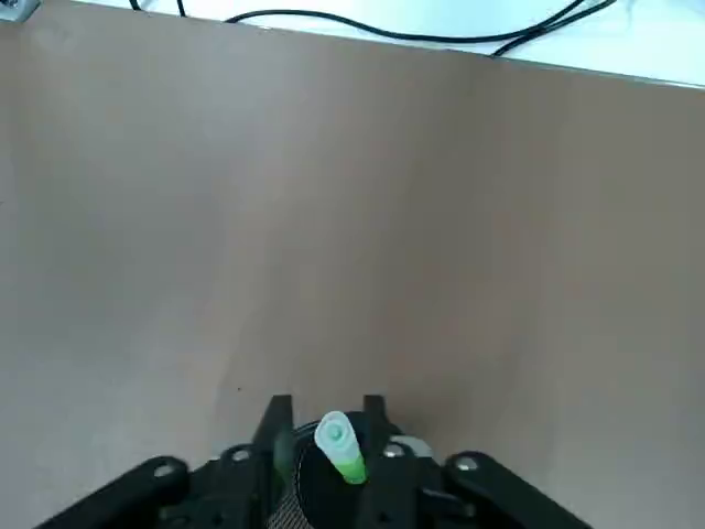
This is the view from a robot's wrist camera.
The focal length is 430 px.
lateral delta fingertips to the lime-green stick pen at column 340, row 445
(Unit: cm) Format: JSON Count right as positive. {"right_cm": 0.4}
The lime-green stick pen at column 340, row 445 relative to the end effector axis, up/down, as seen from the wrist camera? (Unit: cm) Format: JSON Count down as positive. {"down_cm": 1.0}
